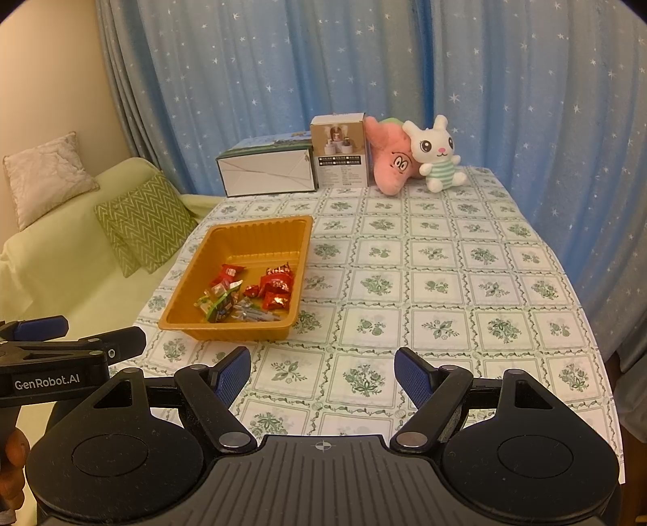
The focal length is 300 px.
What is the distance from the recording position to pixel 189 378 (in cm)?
8.1

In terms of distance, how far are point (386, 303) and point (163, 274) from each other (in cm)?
108.6

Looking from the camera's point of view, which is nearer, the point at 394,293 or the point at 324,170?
the point at 394,293

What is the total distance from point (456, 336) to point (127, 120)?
188.3 centimetres

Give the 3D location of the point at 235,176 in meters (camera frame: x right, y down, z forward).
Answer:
(-0.246, -0.295, 0.801)

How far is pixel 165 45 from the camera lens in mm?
950

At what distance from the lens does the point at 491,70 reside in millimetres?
620

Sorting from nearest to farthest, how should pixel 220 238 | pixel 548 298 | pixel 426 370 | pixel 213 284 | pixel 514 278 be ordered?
pixel 426 370, pixel 548 298, pixel 514 278, pixel 213 284, pixel 220 238

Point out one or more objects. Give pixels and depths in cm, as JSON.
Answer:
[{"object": "counter", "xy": [445, 259], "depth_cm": 52.3}]

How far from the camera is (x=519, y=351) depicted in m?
0.36

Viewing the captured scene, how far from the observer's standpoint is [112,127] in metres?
1.27

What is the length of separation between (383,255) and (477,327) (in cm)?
22.4

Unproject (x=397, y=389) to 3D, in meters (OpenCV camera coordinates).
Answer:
(0.094, 0.136, 0.354)

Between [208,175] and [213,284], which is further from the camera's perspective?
[208,175]

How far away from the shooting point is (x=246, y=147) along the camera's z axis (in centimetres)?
81.4

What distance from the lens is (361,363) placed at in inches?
15.45

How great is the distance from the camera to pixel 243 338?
436 mm

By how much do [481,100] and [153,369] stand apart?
1.02 m
